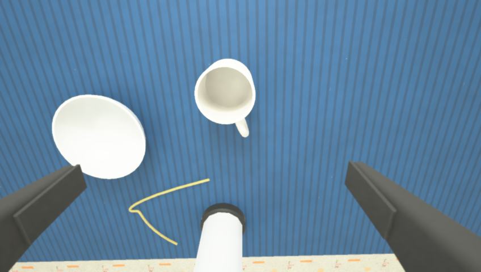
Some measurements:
<question>Does the direction the gripper faces take it within 5 cm of the mug @ column 226, row 93? True or false?</question>
<answer>True.</answer>
<question>How far in front of the end effector tip, along its axis, is the bowl @ column 99, row 136, in cm? No need to be exact. Answer in a sentence.</question>
<answer>Along the tool axis, the bowl @ column 99, row 136 sits beyond the tool tip by 30 cm.</answer>
<question>is the bowl @ column 99, row 136 more right than the gripper fingers
True or false?</question>
<answer>False.</answer>
<question>Which way should the end effector shift to line up with point column 57, row 18, left or right? Answer in a sentence.</question>
<answer>The side of the gripper that point column 57, row 18 is on is the left.</answer>
<question>How do I reposition the tool tip sideways and up or down so it's aimed at point column 246, row 203, in cm? No need to be exact. Answer in a sentence.</question>
<answer>Getting the TCP in line with point column 246, row 203 takes 2 cm right and 26 cm down.</answer>
